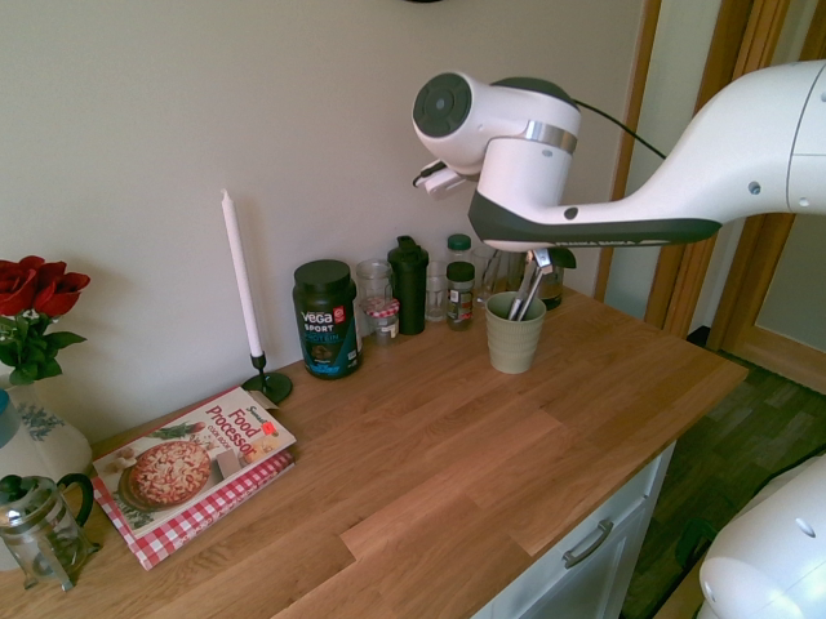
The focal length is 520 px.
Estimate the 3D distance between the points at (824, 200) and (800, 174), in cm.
2.6
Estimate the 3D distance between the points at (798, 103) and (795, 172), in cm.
4.6
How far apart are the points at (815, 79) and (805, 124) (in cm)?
3.6
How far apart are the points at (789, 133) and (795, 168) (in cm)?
2.5
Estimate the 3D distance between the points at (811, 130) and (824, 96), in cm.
2.4
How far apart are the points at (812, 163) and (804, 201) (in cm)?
3.2
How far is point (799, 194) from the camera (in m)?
0.372
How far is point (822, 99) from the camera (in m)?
0.348
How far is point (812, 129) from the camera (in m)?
0.350
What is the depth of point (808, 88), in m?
0.357
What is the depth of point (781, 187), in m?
0.377
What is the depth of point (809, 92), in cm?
35.5
